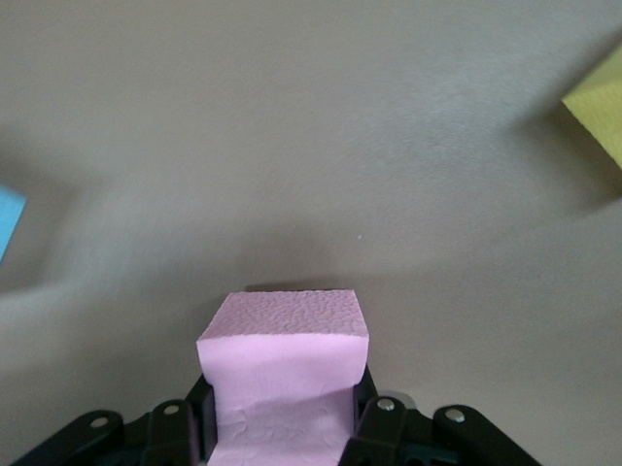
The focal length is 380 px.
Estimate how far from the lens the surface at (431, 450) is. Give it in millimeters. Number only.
102

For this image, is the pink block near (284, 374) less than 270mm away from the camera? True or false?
true

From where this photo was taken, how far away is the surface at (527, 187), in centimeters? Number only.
18.7

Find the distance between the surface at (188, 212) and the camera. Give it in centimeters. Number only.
19.1

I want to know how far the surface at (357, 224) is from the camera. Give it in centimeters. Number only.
19.0

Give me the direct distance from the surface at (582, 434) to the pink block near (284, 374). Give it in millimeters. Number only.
182

